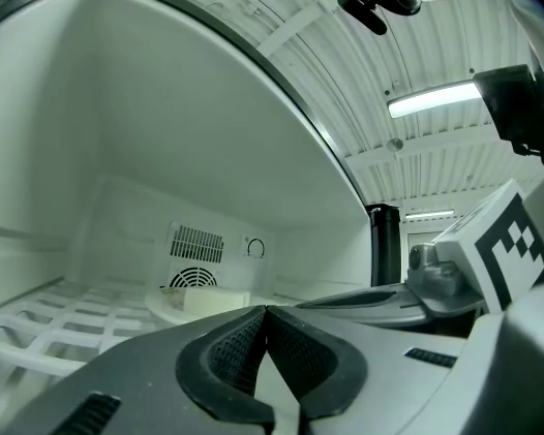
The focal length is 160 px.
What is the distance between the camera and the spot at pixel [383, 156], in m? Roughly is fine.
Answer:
around 2.56 meters
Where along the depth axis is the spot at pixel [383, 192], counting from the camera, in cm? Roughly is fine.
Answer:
around 401 centimeters
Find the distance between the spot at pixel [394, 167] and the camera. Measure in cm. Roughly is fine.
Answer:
around 296 centimeters
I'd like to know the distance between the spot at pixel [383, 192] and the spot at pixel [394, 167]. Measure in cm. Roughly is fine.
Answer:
around 121 centimeters
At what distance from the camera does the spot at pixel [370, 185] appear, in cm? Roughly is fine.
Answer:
around 382 centimeters
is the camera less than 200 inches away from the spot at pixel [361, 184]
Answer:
yep
